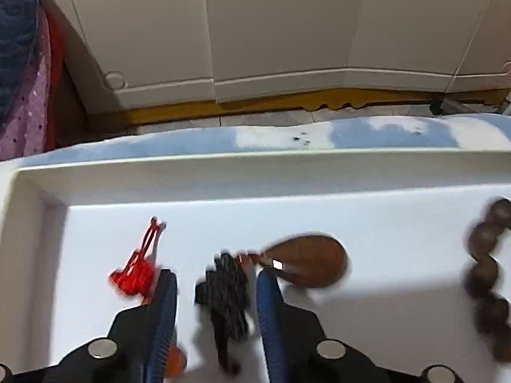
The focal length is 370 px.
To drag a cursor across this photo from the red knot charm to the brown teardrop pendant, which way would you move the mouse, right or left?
right

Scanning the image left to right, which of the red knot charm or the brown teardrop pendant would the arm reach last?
the brown teardrop pendant

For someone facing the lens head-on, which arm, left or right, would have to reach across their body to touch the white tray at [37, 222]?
left

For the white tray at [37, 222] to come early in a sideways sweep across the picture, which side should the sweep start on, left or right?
left

